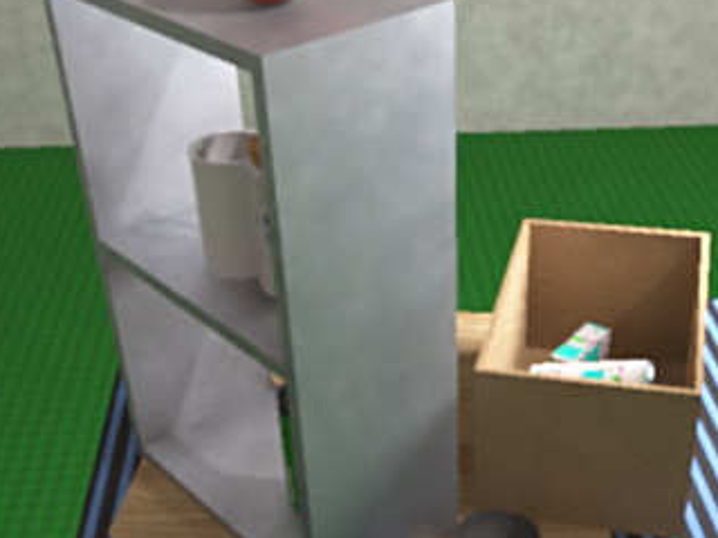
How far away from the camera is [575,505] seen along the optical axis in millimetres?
1058

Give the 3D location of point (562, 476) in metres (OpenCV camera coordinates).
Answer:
(0.190, 0.194, 1.045)

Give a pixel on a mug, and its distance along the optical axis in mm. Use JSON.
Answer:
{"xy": [225, 202], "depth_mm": 958}

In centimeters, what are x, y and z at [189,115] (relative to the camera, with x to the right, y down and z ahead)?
(-15.8, -14.3, 108.5)

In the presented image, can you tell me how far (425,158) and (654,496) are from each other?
0.403 m

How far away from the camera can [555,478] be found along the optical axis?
1.049 metres

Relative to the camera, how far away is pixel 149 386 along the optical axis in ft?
3.833

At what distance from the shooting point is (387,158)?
84.2 cm

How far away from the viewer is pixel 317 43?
0.764 metres

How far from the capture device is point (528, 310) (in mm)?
1311

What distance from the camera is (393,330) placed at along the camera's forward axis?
0.915m

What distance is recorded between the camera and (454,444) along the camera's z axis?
102.5 cm
